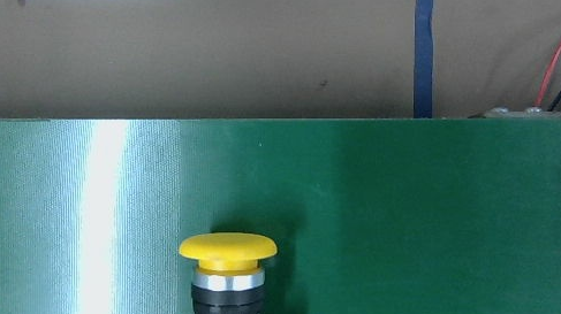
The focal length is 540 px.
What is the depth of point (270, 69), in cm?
30.4
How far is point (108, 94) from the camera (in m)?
0.310
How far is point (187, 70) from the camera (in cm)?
30.7
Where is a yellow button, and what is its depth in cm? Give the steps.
Pixel: (235, 253)
Edge pixels: (180, 253), (275, 253)
Size in pixels = 275 − 180 = 95 px
Real size ≈ 3.8 cm
Distance from the camera = focal length × real size / size in pixels = 540 × 3.8 / 95 = 21.6 cm
